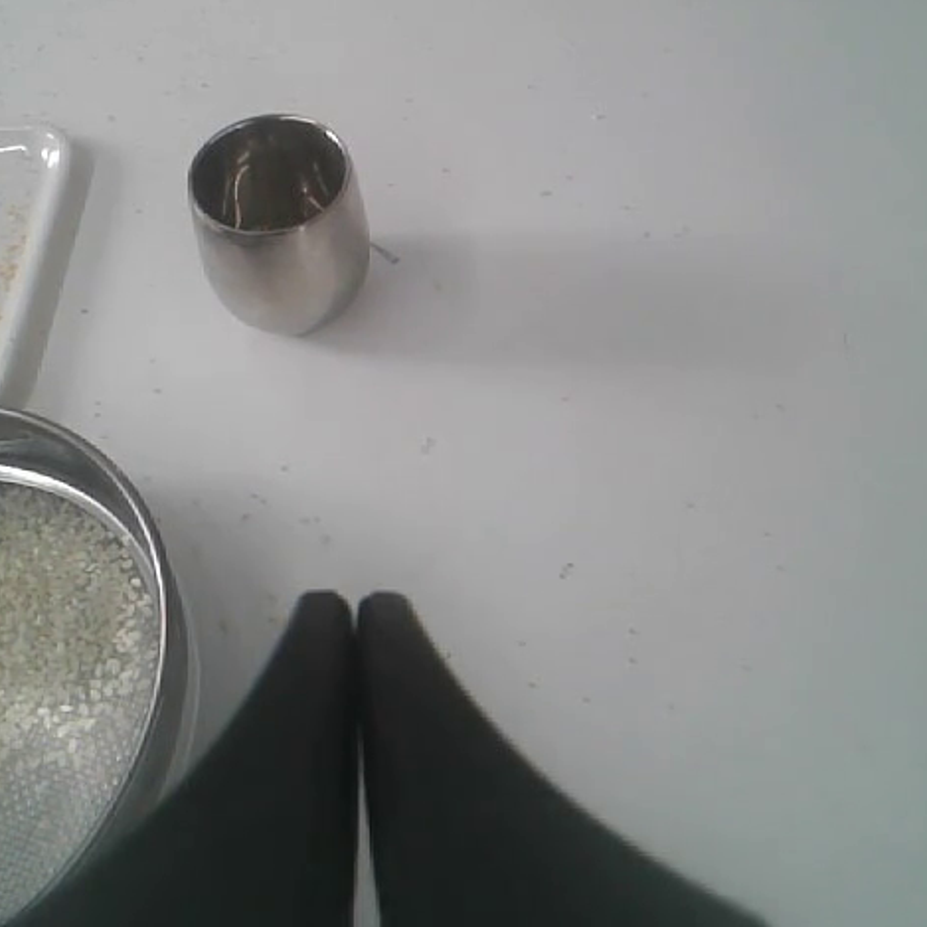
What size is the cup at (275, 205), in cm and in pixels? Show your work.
Real size ≈ 9.4 cm
Endpoints: (253, 117), (306, 330)
Apparent size = √((306 - 253)² + (330 - 117)²) = 219 px
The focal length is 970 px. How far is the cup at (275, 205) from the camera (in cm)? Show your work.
Depth = focal length × real size / apparent size = 970 × 9.4 / 219 = 41.6 cm
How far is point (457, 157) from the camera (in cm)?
50.4
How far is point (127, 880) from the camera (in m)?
0.060
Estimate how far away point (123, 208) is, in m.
0.502
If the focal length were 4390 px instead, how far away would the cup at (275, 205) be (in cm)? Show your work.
Depth = focal length × real size / apparent size = 4390 × 9.4 / 219 = 188.4 cm
